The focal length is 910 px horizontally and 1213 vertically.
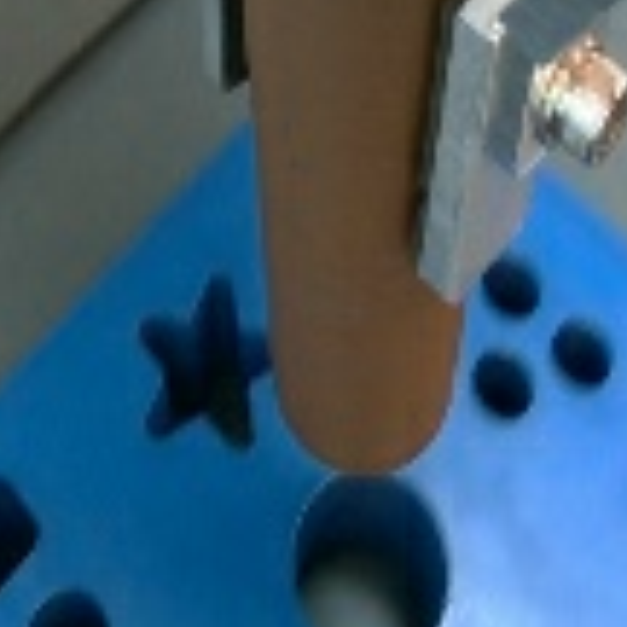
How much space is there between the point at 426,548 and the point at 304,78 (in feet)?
0.54

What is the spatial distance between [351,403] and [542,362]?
11.5cm

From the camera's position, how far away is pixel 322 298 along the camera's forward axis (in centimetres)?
15.9

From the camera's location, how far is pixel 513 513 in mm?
256

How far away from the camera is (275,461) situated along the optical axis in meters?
0.26

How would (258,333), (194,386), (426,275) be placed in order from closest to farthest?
(426,275), (258,333), (194,386)

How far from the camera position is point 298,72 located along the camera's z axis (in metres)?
0.13

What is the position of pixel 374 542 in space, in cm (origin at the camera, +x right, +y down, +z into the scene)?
(1.9, 5.5, 28.9)

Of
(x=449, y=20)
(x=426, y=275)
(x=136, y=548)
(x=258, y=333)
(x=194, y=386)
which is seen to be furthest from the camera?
(x=194, y=386)

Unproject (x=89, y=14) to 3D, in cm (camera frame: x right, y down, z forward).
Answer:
(-9.4, -9.4, 38.0)

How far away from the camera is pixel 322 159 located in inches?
5.38

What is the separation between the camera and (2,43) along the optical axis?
359mm

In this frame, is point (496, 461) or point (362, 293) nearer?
point (362, 293)

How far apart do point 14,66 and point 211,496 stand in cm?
18.1

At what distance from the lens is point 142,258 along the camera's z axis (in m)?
0.28

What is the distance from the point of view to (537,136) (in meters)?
0.12

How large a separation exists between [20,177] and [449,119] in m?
0.27

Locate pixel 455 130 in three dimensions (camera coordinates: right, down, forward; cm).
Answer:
(1.9, -1.8, 12.1)

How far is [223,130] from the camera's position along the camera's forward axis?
37.1cm

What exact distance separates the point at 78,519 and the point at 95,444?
1.8 cm

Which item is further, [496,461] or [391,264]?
[496,461]

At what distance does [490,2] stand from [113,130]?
0.28 meters

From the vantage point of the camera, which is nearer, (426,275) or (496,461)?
(426,275)
